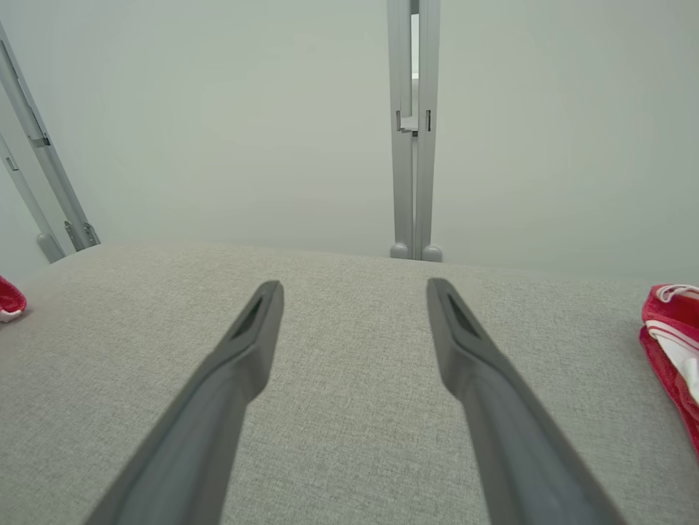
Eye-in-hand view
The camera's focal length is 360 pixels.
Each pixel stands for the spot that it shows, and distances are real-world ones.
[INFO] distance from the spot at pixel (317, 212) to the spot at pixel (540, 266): 46.2 cm
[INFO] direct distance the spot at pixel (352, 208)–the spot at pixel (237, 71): 35.3 cm
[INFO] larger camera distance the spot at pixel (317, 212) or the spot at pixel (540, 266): the spot at pixel (317, 212)
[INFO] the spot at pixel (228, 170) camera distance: 82.0 cm
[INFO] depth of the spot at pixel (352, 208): 76.4 cm
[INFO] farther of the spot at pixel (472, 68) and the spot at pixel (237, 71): the spot at pixel (237, 71)
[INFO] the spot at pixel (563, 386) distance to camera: 26.3 cm
